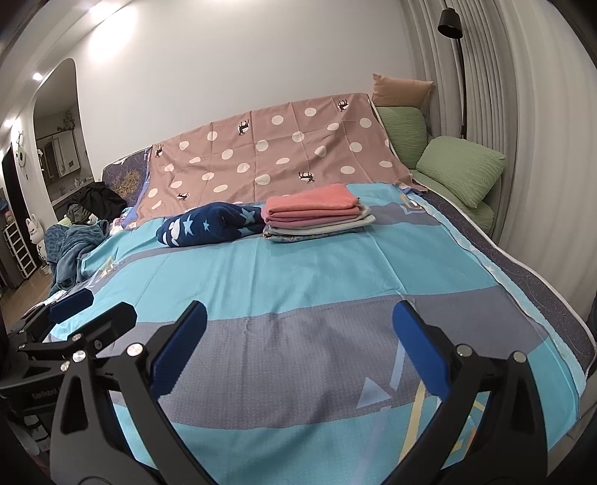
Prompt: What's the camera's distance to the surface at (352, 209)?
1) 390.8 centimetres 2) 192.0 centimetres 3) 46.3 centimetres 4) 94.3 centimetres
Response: 3) 46.3 centimetres

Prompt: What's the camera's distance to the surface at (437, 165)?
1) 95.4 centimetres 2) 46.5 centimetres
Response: 1) 95.4 centimetres

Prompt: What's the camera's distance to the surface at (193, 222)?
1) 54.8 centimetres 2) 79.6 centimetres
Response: 1) 54.8 centimetres

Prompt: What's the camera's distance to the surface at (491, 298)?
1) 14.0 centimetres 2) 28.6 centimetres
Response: 2) 28.6 centimetres

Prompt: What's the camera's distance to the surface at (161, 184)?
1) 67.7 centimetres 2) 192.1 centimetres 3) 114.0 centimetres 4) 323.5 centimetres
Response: 3) 114.0 centimetres

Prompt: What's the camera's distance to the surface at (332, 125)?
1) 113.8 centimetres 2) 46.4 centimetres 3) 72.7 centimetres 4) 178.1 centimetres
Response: 1) 113.8 centimetres

